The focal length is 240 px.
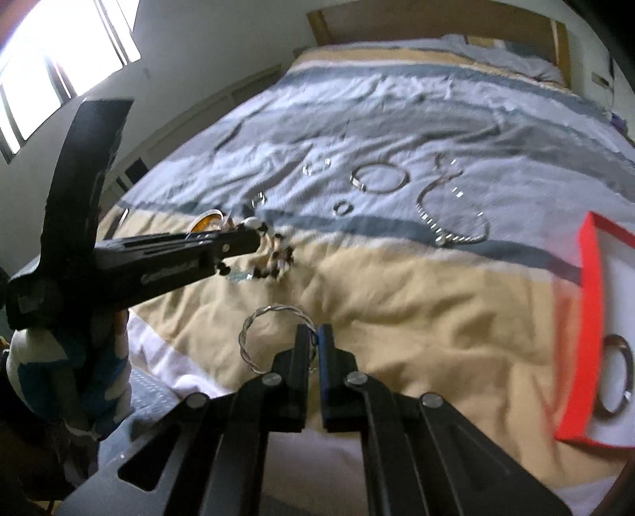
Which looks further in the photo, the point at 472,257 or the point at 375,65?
the point at 375,65

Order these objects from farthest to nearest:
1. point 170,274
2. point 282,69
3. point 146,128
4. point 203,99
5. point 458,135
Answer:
1. point 282,69
2. point 203,99
3. point 146,128
4. point 458,135
5. point 170,274

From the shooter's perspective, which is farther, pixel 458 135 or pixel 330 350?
pixel 458 135

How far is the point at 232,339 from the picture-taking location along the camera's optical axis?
7.11 inches

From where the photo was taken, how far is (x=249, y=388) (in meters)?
0.074

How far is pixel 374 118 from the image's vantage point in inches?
14.85

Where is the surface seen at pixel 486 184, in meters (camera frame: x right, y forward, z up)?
(0.196, 0.214, 0.094)

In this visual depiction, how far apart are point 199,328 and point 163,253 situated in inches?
5.38

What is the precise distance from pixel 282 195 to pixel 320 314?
0.177 metres

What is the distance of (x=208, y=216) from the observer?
0.326 m

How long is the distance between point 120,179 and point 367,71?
1.325 meters

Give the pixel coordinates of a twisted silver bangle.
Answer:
(254, 341)

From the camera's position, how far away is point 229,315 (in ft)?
0.651

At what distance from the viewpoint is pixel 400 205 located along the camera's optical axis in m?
0.228

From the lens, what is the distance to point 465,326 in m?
0.139

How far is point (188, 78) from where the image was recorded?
1.017m

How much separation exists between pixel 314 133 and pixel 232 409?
1.454 ft

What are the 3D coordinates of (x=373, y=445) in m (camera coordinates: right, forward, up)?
(0.015, 0.049, -0.046)
